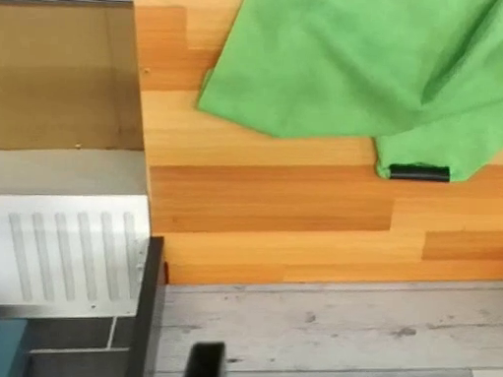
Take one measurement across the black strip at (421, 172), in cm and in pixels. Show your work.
True span ≈ 5.0 cm
Endpoints: (389, 170), (449, 174)
Apparent span = √((449 − 389)² + (174 − 170)²) = 60 px
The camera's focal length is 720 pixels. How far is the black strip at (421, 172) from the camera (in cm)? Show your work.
Distance = focal length × true span ÷ apparent span = 720 × 5.0 ÷ 60 = 60.0 cm
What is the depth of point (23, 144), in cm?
65.0
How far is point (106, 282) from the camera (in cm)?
62.4
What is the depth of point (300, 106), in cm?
55.2
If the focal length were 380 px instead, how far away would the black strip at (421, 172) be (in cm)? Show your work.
Distance = focal length × true span ÷ apparent span = 380 × 5.0 ÷ 60 = 31.7 cm
